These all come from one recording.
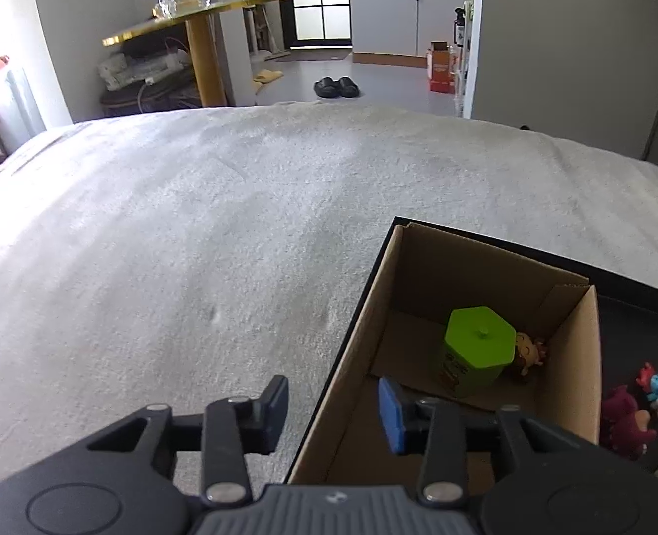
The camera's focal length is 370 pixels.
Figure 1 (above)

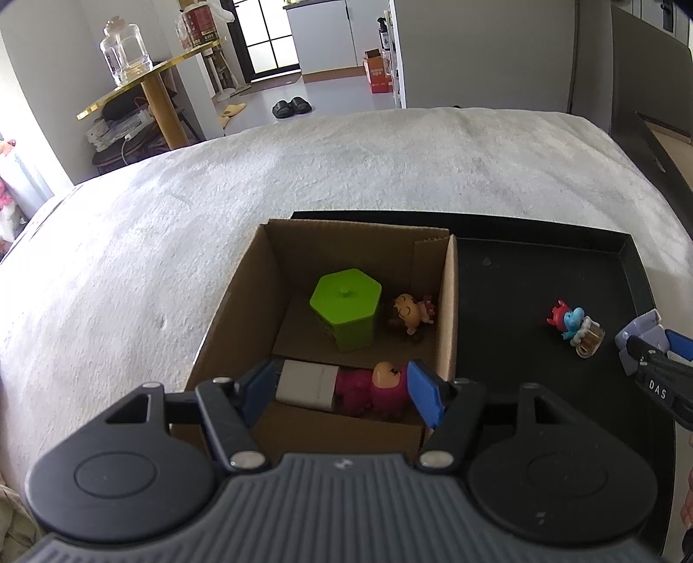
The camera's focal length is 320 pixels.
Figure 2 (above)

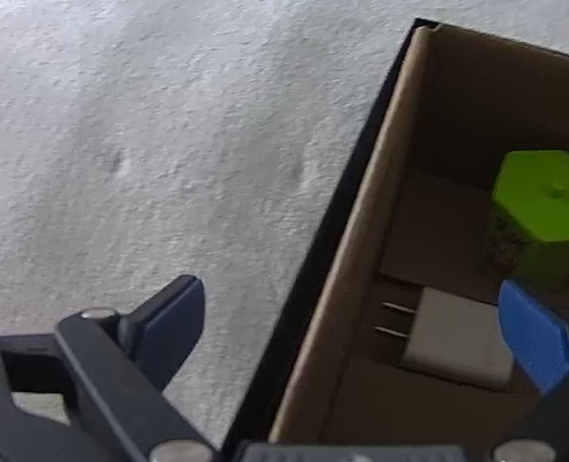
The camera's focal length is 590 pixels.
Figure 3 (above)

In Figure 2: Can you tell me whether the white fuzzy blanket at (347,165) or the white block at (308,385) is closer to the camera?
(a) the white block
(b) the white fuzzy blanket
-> (a)
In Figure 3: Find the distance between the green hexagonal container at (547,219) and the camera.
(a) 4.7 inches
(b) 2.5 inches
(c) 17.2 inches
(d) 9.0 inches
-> (d)
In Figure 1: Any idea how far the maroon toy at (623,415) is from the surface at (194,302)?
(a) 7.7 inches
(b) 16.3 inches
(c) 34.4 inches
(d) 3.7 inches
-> (b)
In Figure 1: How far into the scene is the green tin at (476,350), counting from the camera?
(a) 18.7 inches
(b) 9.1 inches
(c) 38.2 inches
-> (b)
